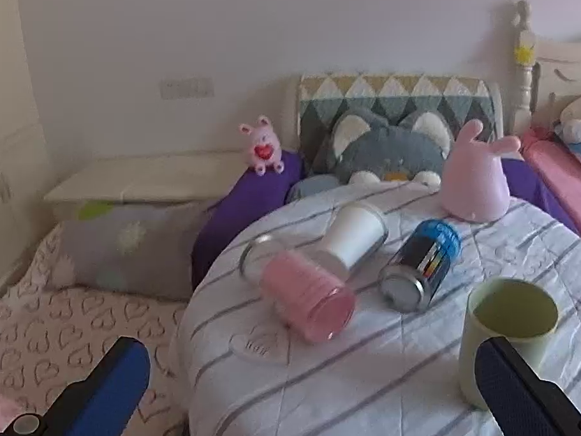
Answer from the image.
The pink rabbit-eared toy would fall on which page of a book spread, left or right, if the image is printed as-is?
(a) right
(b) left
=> a
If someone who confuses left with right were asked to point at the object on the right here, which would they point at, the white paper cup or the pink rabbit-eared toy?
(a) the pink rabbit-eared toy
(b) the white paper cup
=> b
